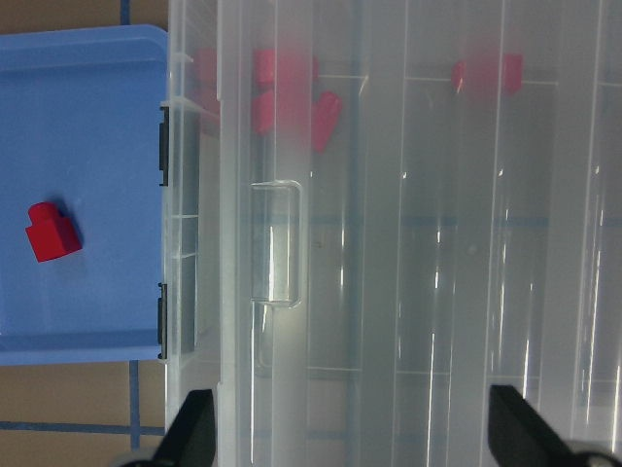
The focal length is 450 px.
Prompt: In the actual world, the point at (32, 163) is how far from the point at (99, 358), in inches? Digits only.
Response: 8.6

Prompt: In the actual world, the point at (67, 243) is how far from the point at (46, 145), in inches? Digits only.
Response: 4.2

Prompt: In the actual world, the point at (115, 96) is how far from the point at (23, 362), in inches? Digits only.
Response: 11.7

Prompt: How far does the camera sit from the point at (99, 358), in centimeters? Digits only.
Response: 47.1

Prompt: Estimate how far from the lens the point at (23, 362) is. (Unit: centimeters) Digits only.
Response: 47.6

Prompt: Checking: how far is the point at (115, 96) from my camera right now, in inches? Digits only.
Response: 18.4

